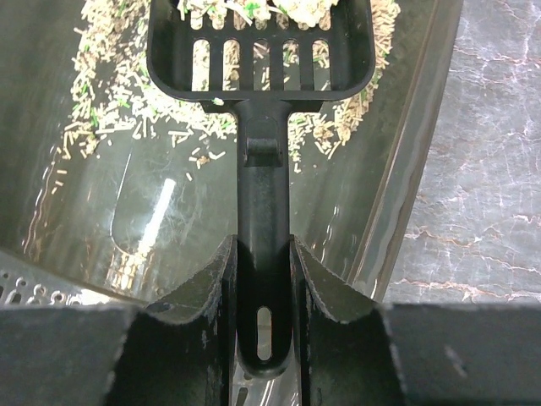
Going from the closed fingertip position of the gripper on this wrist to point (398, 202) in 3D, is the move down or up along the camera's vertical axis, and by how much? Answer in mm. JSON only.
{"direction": "up", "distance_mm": 19}

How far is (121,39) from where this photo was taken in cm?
24.3

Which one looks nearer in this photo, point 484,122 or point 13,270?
point 13,270

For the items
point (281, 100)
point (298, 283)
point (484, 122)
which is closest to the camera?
point (298, 283)

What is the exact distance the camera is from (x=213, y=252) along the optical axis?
0.813 feet

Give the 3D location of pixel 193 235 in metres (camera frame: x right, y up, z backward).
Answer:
(-0.056, -0.024, -0.247)

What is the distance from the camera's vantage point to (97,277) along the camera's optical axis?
0.795 feet

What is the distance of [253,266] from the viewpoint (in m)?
0.129

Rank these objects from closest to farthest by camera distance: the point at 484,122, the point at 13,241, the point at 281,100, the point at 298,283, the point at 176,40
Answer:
the point at 298,283 < the point at 281,100 < the point at 176,40 < the point at 13,241 < the point at 484,122

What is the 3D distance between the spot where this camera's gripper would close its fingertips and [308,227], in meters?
0.108

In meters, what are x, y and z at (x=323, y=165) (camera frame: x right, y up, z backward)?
(0.041, 0.029, -0.253)

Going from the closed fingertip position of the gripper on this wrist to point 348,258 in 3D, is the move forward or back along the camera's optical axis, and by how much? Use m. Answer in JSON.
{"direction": "forward", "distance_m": 0.090}

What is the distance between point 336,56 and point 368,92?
0.094 m

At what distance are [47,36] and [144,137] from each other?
0.104 meters

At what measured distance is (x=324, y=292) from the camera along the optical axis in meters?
0.087

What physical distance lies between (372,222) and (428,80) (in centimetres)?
7.5

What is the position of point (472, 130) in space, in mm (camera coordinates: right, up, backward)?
(164, 59, -264)

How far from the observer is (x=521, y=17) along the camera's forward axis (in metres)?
0.268

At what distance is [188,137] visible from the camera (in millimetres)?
245

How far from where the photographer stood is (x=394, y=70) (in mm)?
249

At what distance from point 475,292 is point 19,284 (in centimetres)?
31.3

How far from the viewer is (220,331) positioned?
3.25 inches

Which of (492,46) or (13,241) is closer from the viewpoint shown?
(13,241)

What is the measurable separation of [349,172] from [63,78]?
0.224 metres

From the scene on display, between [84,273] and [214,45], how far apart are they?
186 mm

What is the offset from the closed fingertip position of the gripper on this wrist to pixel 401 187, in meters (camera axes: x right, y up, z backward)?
(0.070, 0.026, -0.018)

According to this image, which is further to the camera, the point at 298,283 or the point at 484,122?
the point at 484,122
